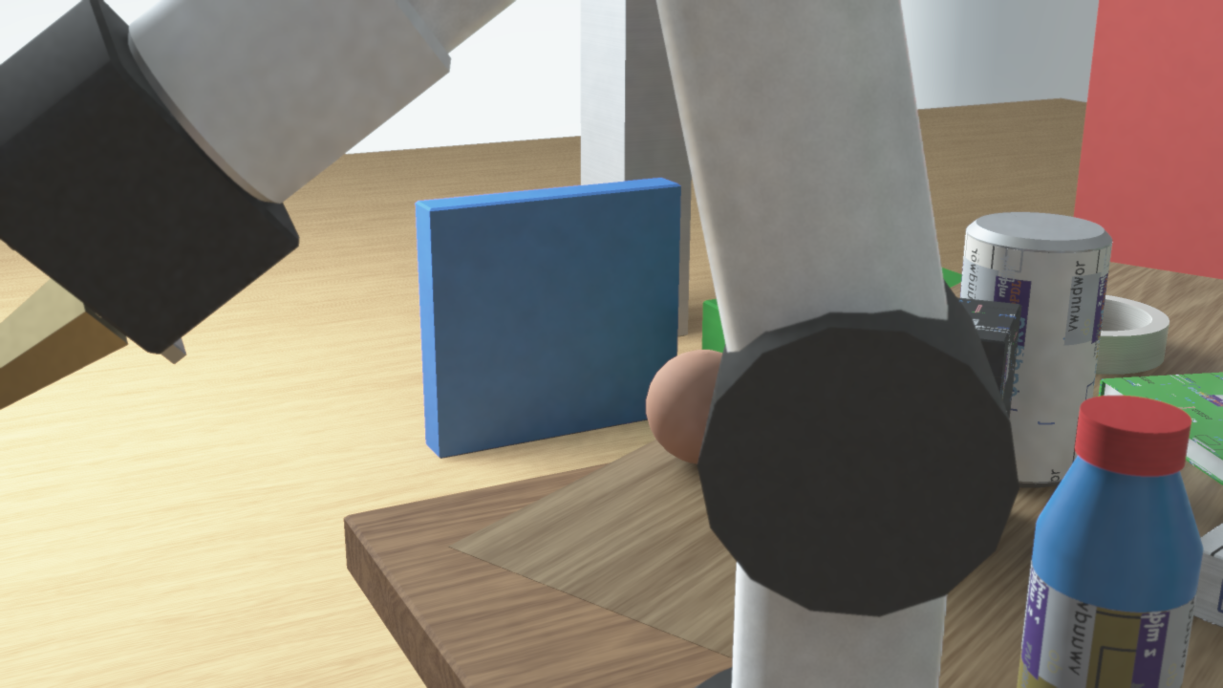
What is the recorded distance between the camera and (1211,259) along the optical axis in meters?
2.531

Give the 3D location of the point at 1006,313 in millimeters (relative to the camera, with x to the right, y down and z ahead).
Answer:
(170, -13, 565)

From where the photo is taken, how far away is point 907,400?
0.999ft

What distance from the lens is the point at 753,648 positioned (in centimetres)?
35.8

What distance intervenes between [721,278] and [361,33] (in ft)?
0.412

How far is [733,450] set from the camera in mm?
315

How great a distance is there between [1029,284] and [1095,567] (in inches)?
9.82

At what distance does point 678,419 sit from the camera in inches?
24.74

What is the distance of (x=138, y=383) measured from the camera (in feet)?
8.456

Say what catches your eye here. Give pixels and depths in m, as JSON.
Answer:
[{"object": "bottle", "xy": [1115, 555], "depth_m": 0.369}]

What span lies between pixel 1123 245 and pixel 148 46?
103.73 inches

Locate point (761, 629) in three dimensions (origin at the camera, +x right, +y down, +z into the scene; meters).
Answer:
(0.040, 0.077, 0.353)

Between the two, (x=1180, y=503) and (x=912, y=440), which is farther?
(x=1180, y=503)

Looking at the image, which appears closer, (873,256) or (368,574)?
(873,256)

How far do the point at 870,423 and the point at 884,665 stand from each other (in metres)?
0.075

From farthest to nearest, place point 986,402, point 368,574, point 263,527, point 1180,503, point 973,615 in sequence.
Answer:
point 263,527
point 368,574
point 973,615
point 1180,503
point 986,402

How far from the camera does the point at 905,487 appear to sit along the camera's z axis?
1.021 ft

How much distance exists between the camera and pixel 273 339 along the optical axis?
9.330 feet
